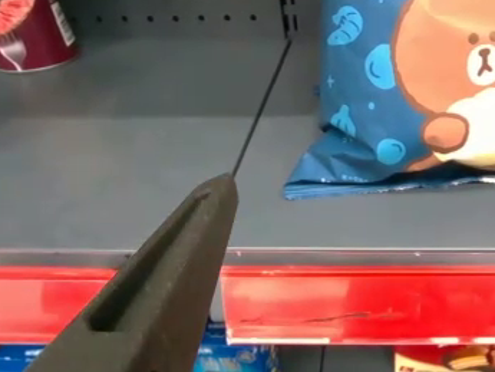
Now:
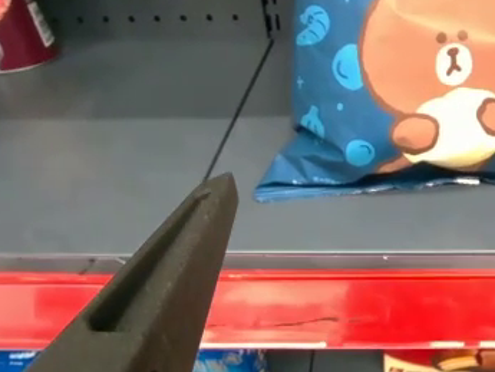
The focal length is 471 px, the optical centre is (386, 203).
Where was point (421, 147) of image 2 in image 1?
[450, 146]
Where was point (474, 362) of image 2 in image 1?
[484, 361]
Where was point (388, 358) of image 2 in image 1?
[398, 357]
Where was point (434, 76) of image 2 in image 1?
[465, 76]
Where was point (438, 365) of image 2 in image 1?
[448, 364]
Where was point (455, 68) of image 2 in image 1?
[486, 68]
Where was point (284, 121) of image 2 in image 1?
[309, 120]
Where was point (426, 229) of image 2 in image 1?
[455, 227]
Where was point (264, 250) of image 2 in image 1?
[296, 247]
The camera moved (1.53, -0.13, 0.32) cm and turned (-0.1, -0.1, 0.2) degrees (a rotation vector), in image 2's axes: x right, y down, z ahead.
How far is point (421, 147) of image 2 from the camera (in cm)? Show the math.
Match in image 1: (450, 146)
Lens distortion: small
With the camera's turn undone = (450, 146) rotated by (0.1, 0.1, -0.2) degrees = (451, 145)
Shift in x = 451 - 421 = 30 px
Pixels from centre = 451 - 386 = 65 px
Depth = (focal length * move right - pixels from centre * move ahead) / shift = (471 * 1.53 - 65 * 0.32) / 30 = (720.63 - 20.8) / 30 = 699.83 / 30 = 23.3 cm
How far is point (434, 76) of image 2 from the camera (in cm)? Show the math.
Match in image 1: (465, 76)
Lens distortion: small
With the camera's turn undone = (465, 76) rotated by (0.1, 0.1, -0.2) degrees = (465, 75)
Shift in x = 465 - 434 = 31 px
Pixels from centre = 465 - 386 = 79 px
Depth = (focal length * move right - pixels from centre * move ahead) / shift = (471 * 1.53 - 79 * 0.32) / 31 = (720.63 - 25.28) / 31 = 695.35 / 31 = 22.4 cm
